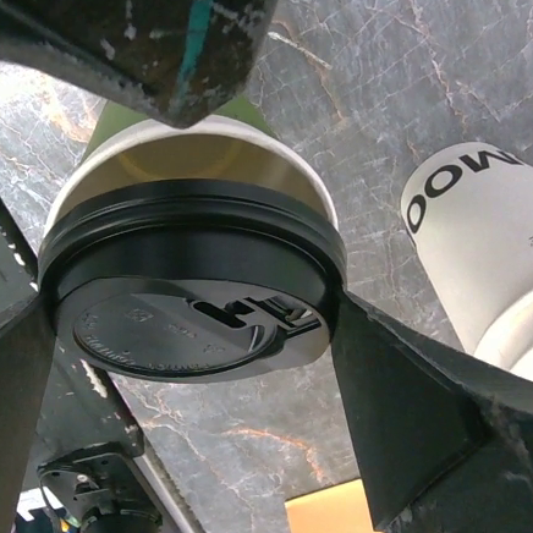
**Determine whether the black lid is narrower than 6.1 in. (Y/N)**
Y

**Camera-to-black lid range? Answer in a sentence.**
The estimated depth of the black lid from the camera is 4.7 in.

